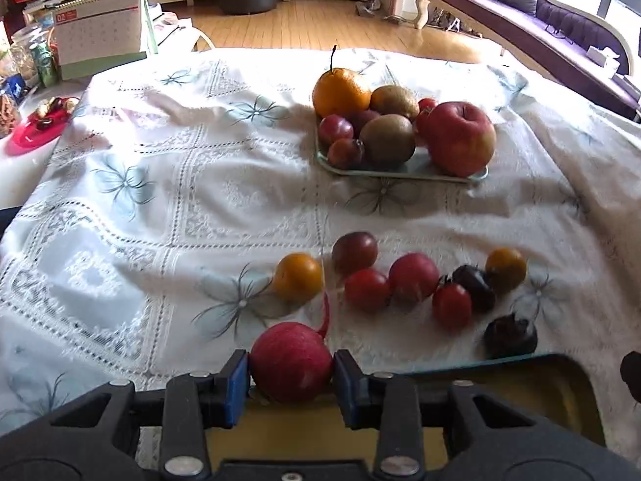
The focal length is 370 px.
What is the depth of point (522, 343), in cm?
23.0
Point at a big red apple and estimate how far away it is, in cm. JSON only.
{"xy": [460, 135], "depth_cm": 30.1}
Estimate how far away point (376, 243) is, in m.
0.320
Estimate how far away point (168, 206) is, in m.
0.333
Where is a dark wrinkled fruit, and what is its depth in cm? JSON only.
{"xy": [468, 277], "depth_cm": 26.7}
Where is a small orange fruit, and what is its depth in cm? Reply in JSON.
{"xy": [296, 281], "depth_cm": 27.0}
